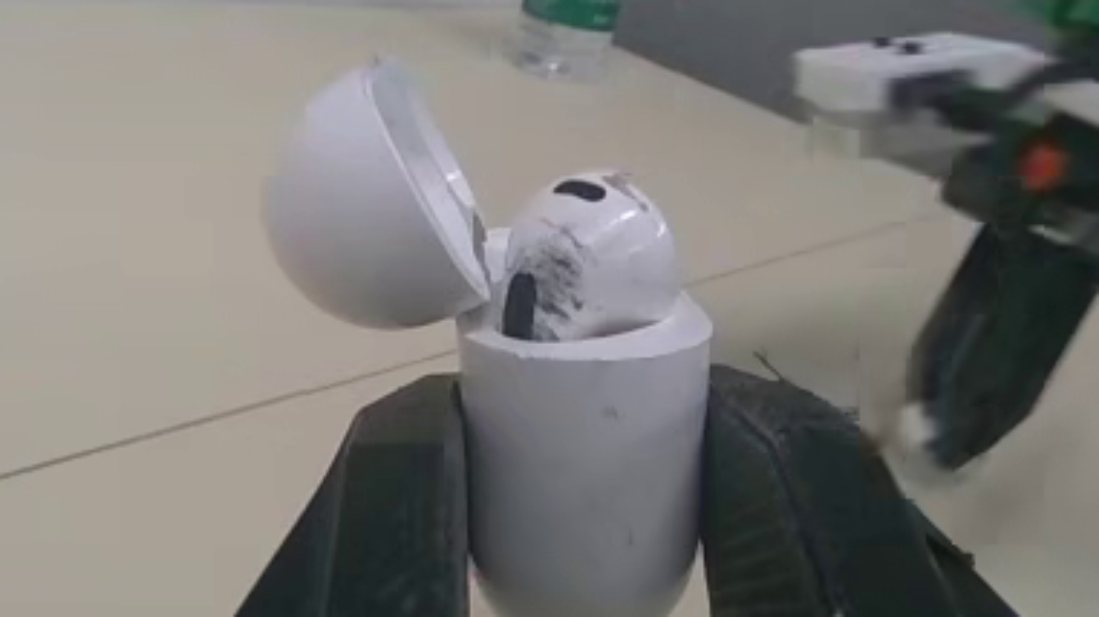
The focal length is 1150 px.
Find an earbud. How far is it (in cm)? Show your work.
Location: (589, 269)
Opposite edges: (506, 258), (676, 258)
Apparent size = 676 - 506 = 170 px
True size ≈ 1.3 cm
Depth = focal length * true size / apparent size = 1150 * 1.3 / 170 = 8.8 cm
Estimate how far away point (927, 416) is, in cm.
32.4
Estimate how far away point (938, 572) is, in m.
0.067
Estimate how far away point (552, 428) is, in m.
0.083
